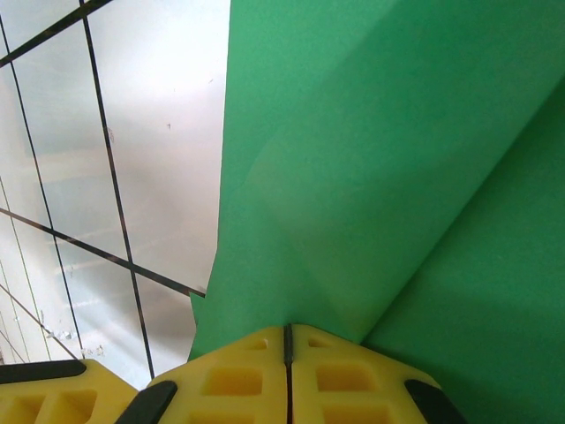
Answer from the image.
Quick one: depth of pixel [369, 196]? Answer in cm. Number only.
6.8
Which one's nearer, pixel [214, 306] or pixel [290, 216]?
pixel [290, 216]
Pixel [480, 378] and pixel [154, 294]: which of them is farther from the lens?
pixel [154, 294]
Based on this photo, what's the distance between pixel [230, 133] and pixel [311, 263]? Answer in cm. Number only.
3.9
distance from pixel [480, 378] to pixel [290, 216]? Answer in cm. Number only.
5.0
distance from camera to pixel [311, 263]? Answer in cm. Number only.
8.3
